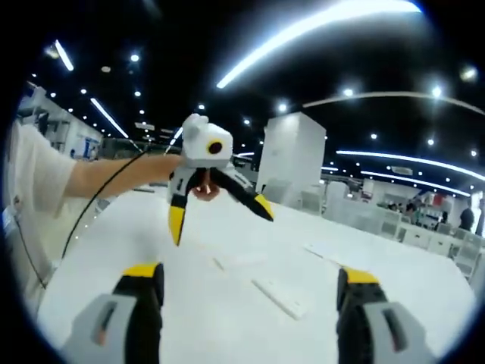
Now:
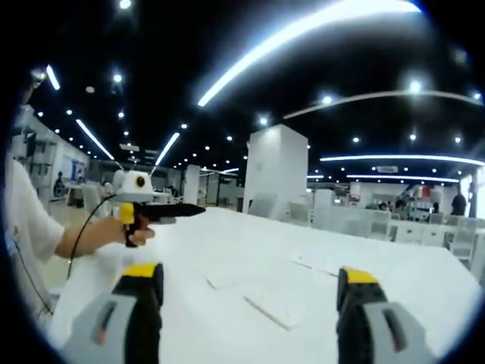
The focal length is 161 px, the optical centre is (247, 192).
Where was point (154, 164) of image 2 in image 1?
[168, 143]
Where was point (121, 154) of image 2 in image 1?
[136, 132]
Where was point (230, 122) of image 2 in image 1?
[248, 106]
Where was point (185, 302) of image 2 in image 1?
[191, 282]
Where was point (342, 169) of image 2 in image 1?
[358, 164]
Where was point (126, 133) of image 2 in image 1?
[141, 112]
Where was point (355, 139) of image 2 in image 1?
[373, 136]
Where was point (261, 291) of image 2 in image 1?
[270, 276]
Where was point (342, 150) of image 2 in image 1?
[359, 145]
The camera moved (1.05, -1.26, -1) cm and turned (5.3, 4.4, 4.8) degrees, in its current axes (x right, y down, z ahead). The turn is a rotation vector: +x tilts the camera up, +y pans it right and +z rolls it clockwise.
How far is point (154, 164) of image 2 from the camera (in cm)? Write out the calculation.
Match in image 1: (168, 143)
Lens distortion: too large to triangulate
Depth by eye ~ 492.5 cm
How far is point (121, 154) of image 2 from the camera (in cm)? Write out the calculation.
Match in image 1: (136, 132)
Lens distortion: too large to triangulate
Depth by eye ~ 428.4 cm
